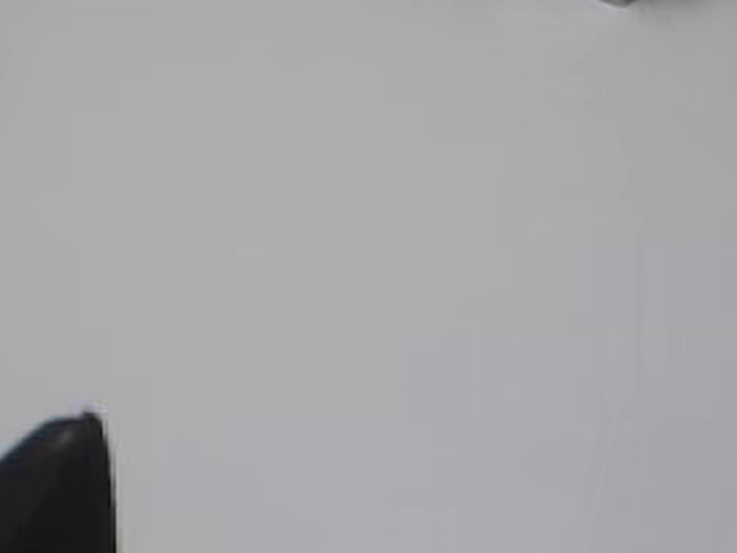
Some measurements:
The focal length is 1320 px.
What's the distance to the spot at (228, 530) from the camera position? roughly 15.0 in
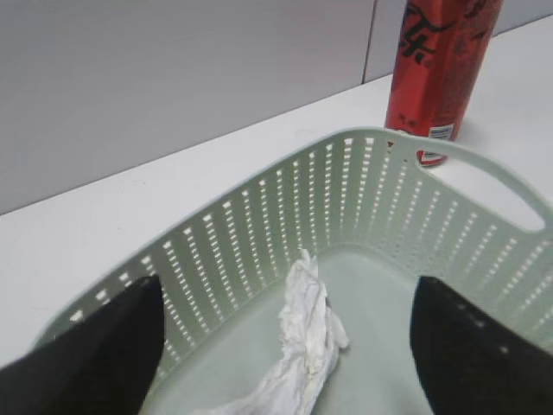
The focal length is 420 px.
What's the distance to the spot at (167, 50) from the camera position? roughly 13.1 in
